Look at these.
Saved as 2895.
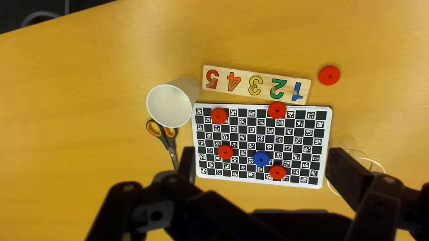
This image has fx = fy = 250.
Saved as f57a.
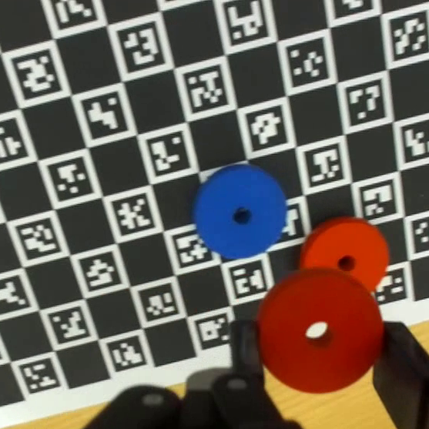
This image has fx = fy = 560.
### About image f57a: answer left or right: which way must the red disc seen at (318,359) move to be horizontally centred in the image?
left

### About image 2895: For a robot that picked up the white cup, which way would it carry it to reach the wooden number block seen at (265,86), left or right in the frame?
right

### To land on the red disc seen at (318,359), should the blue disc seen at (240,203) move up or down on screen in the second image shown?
down

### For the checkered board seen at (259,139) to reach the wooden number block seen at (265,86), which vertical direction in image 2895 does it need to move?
up

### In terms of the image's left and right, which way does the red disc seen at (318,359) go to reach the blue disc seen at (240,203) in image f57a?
left

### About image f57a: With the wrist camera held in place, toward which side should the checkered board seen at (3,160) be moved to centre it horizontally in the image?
right

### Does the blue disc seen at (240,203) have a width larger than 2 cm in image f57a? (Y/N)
Y

